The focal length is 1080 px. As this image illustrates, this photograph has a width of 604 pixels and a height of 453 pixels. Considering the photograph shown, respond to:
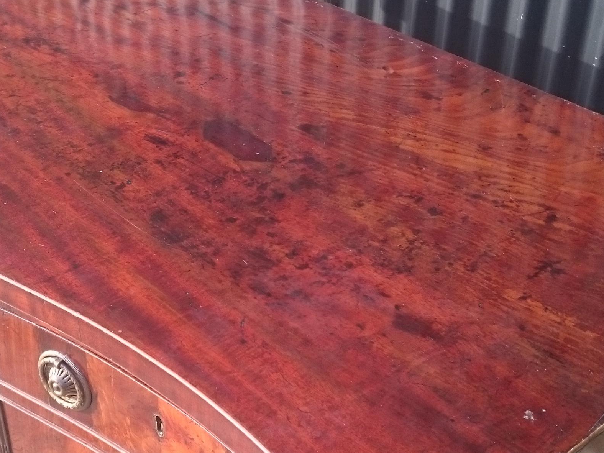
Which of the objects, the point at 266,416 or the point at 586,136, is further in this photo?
the point at 586,136

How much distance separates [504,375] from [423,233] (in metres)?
0.21

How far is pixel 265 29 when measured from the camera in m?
1.42

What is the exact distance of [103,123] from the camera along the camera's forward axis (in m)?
1.21

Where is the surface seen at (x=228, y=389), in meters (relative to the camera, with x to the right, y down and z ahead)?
(-0.06, 0.13, 0.85)

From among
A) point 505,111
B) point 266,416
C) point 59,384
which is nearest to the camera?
point 266,416

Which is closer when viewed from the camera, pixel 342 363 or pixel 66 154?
pixel 342 363

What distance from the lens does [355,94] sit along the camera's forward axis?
1.27 metres

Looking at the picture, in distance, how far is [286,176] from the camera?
112cm

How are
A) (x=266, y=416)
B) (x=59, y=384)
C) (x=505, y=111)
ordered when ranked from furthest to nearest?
(x=505, y=111), (x=59, y=384), (x=266, y=416)

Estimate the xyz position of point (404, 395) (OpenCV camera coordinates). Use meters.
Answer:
(0.08, 0.13, 0.85)

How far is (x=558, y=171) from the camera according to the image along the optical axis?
1.12m

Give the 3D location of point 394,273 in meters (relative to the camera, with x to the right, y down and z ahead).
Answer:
(0.08, 0.04, 0.98)

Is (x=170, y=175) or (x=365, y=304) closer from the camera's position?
(x=365, y=304)

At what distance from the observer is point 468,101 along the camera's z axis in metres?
1.25

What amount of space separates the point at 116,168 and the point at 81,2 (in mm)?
446

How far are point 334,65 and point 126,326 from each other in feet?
1.76

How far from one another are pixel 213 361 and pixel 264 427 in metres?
0.09

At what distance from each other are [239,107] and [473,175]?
0.29 metres

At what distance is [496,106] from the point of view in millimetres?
1243

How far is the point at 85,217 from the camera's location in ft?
3.47

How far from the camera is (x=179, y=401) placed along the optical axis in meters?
0.88

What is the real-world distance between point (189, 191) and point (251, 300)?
19 cm
